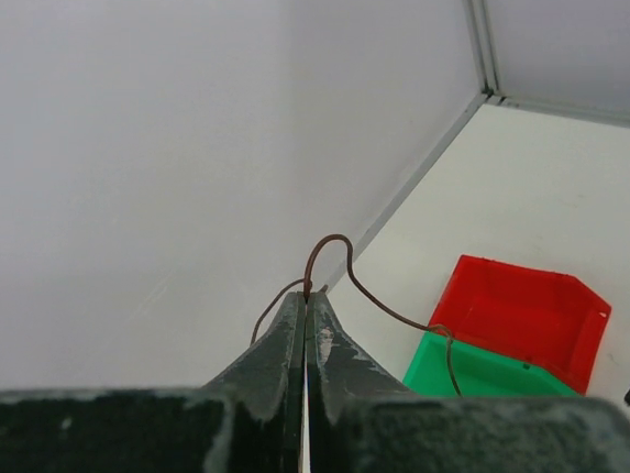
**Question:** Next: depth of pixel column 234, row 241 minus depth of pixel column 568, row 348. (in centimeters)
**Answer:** It's 8.9 cm farther away.

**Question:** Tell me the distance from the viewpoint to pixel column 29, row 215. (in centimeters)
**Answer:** Around 47.9 cm.

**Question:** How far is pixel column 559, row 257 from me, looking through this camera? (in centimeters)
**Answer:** Depth: 65.9 cm.

